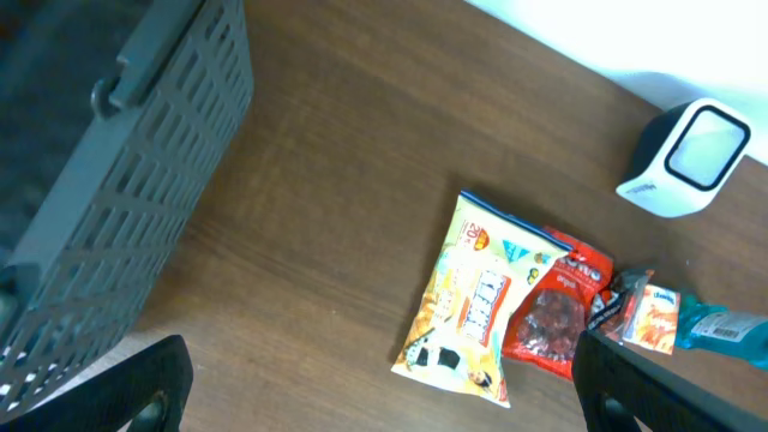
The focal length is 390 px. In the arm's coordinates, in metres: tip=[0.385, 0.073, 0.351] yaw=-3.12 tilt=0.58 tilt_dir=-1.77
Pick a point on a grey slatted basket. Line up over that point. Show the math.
Grey slatted basket: pixel (109, 180)
Spot straight below the gripper: (340, 280)
Error right in the picture ≈ -0.138 m
Error up in the picture ≈ 0.067 m
Picture right, in the arm's axes = (cos(yaw), sin(yaw)) = (cos(-3.12), sin(-3.12)) = (-1.000, -0.022)
Picture up, in the arm's axes = (-sin(yaw), cos(yaw)) = (0.022, -1.000)
Move = error right × picture right + error up × picture up = -0.138 × (-1.000, -0.022) + 0.067 × (0.022, -1.000) = (0.139, -0.064) m
Goal = tip + move = (0.385, 0.073) + (0.139, -0.064) = (0.524, 0.009) m
Length of the move = √(0.139² + (-0.064)²) = 0.153 m
Lined up before the move (within 0.02 m)? 0.153 ≥ 0.02, so no
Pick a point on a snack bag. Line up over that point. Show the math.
Snack bag: pixel (480, 301)
Spot straight below the gripper: (340, 280)
Error right in the picture ≈ 0.153 m
Error up in the picture ≈ -0.021 m
Picture right, in the arm's axes = (cos(yaw), sin(yaw)) = (cos(-3.12), sin(-3.12)) = (-1.000, -0.022)
Picture up, in the arm's axes = (-sin(yaw), cos(yaw)) = (0.022, -1.000)
Move = error right × picture right + error up × picture up = 0.153 × (-1.000, -0.022) + (-0.021) × (0.022, -1.000) = (-0.153, 0.018) m
Goal = tip + move = (0.385, 0.073) + (-0.153, 0.018) = (0.232, 0.091) m
Length of the move = √((-0.153)² + 0.018²) = 0.154 m
Lined up before the move (within 0.02 m)? 0.154 ≥ 0.02, so no
